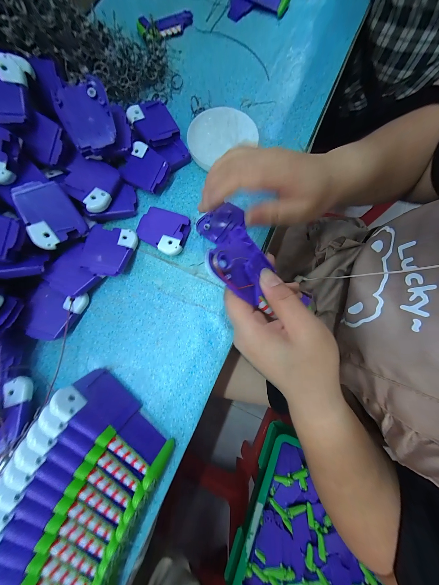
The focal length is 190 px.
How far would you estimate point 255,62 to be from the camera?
287 mm

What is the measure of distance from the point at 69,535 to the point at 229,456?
888 mm

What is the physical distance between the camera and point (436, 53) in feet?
1.06

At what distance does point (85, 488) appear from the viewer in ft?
0.52

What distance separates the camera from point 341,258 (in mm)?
319

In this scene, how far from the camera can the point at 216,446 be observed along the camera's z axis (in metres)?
0.86

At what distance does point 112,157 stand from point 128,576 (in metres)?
0.45

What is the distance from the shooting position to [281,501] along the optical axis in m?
0.41

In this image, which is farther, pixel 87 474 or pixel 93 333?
pixel 93 333

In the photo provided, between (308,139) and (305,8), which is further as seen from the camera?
(305,8)

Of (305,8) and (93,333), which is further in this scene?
(305,8)

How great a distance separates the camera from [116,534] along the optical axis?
15.4cm

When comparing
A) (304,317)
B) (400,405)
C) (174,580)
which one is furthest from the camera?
(174,580)

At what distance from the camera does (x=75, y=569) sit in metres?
0.15

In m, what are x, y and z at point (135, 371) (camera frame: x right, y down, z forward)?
(-0.097, 0.090, 0.212)

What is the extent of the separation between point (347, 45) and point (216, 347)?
1.682 feet

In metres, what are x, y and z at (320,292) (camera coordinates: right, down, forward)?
(0.164, 0.000, 0.302)

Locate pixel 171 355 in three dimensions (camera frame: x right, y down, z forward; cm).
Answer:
(-5.6, 7.3, 21.6)

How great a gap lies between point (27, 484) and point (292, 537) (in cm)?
52.3

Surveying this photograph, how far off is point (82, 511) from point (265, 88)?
540mm

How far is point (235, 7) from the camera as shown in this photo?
303 mm

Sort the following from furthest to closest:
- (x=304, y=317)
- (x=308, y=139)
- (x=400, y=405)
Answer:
(x=308, y=139) > (x=400, y=405) > (x=304, y=317)

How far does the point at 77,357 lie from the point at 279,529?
542mm
